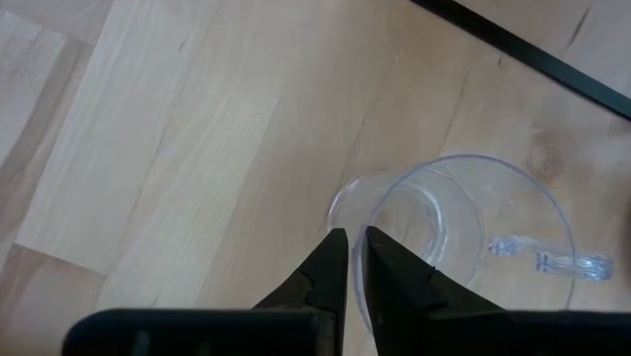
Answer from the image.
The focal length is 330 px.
**The surface at 377,288 vs the surface at 120,211: is the first one nearer the camera? True or false?**
true

**The surface at 237,296 vs the surface at 389,290: is the first one nearer the camera? True or false?**
false

**I'd like the distance from the camera to the surface at 27,190. [centimeters] Tell me briefly.**
Roughly 16.5 centimeters.

